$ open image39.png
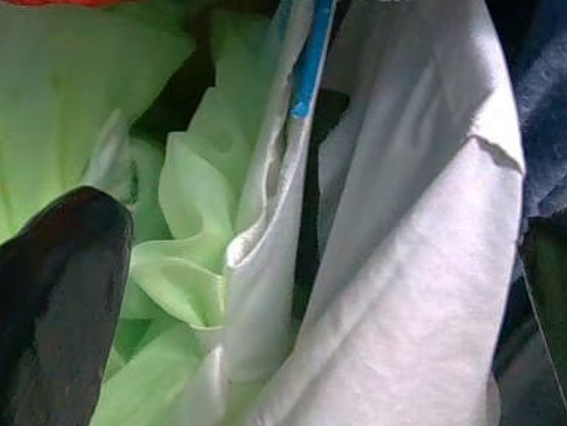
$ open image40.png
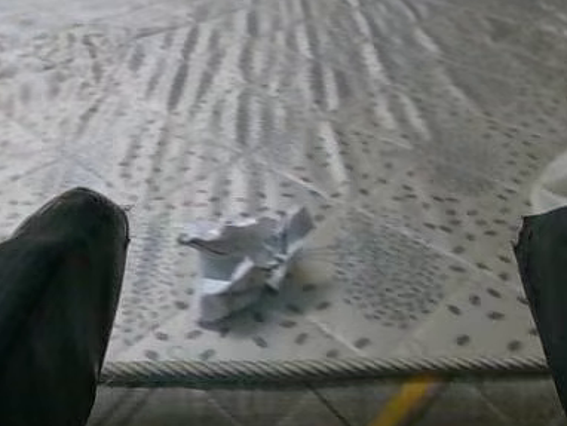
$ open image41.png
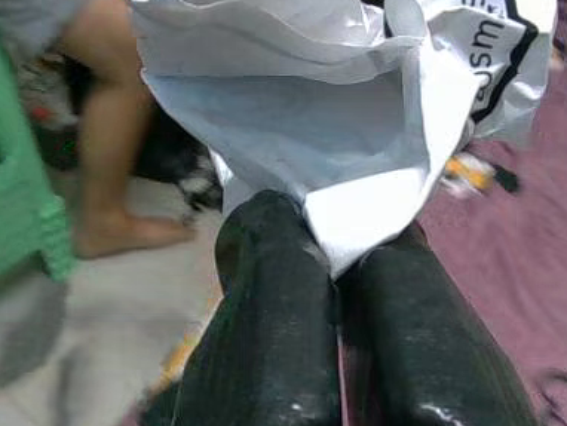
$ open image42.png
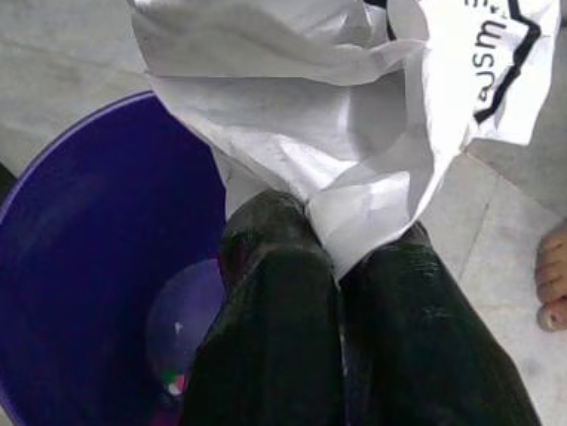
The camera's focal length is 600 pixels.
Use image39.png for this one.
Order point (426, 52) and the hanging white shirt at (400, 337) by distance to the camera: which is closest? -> hanging white shirt at (400, 337)
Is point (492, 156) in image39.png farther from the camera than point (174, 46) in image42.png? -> yes
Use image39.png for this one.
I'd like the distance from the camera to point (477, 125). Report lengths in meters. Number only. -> 0.191
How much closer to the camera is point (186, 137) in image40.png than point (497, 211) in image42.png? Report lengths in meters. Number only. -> 0.194
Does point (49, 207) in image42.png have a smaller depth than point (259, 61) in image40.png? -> yes
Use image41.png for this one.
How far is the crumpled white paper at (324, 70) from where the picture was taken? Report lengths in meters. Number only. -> 0.094
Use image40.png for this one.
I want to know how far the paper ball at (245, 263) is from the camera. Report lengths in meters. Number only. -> 0.325
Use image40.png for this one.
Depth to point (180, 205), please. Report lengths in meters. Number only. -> 0.430
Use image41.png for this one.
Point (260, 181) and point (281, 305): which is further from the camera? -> point (260, 181)
